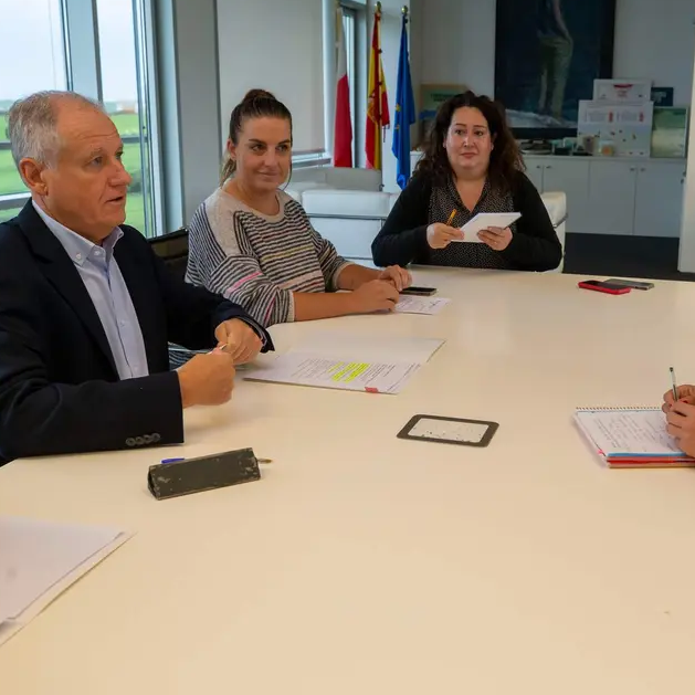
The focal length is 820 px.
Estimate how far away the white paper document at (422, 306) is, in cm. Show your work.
Edges: (396, 304), (444, 306)
Real size across the view ~ 14.3 cm
Size in the image = sqrt((444 - 396)**2 + (306 - 304)**2) = 48 px
Depth = focal length * real size / size in the image = 820 * 14.3 / 48 = 244.3 cm
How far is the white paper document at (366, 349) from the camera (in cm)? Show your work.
Edges: (295, 344), (437, 351)
Real size across the view ~ 34.0 cm
Size in the image = sqrt((437 - 295)**2 + (351 - 344)**2) = 142 px
Depth = focal length * real size / size in the image = 820 * 34.0 / 142 = 196.3 cm
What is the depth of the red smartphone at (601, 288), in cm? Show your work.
Edges: (579, 282), (630, 292)
Real size across the view ~ 17.2 cm
Size in the image = sqrt((630 - 579)**2 + (292 - 282)**2) = 52 px
Depth = focal length * real size / size in the image = 820 * 17.2 / 52 = 271.2 cm
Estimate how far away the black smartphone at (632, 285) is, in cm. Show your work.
Edges: (603, 280), (654, 286)
Real size across the view ~ 17.3 cm
Size in the image = sqrt((654 - 603)**2 + (286 - 280)**2) = 51 px
Depth = focal length * real size / size in the image = 820 * 17.3 / 51 = 278.2 cm
